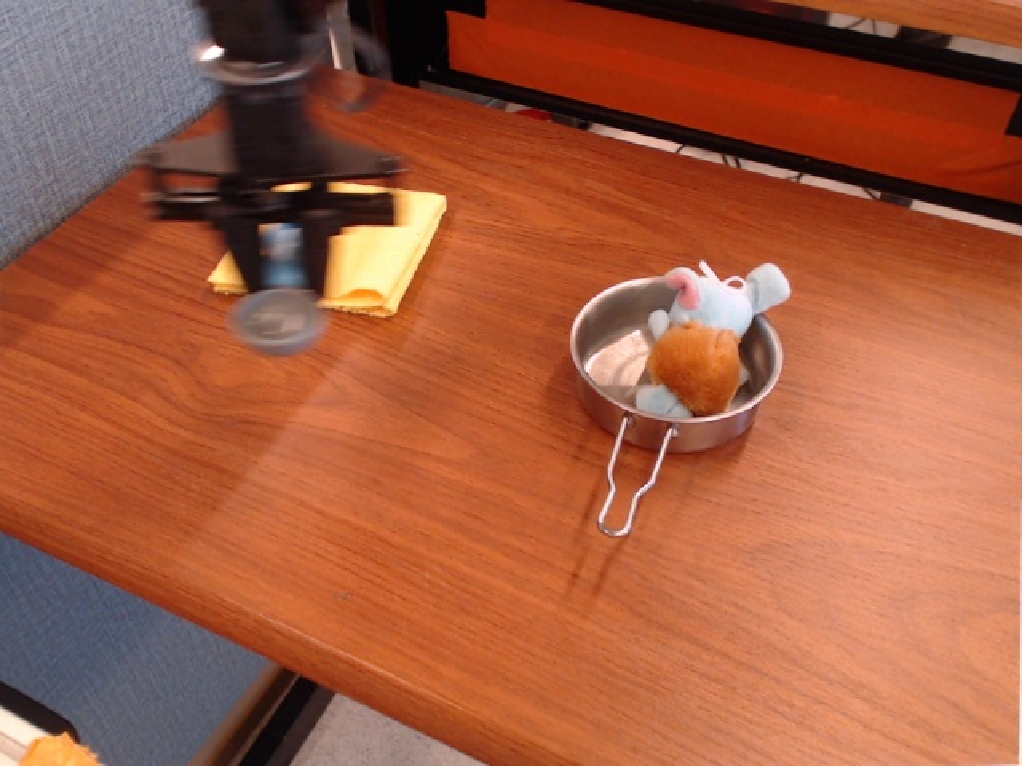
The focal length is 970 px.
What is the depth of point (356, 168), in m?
0.38
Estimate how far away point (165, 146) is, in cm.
38.0
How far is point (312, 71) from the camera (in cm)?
34.6
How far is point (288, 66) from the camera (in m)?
0.34
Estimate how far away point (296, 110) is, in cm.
35.3
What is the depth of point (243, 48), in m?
0.34
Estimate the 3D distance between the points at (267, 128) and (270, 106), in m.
0.009
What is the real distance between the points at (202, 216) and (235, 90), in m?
0.06
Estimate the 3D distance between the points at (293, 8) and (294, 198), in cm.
8.1
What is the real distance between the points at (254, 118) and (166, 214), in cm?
6.4
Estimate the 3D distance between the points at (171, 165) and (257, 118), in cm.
4.3
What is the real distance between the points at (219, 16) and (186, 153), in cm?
6.5
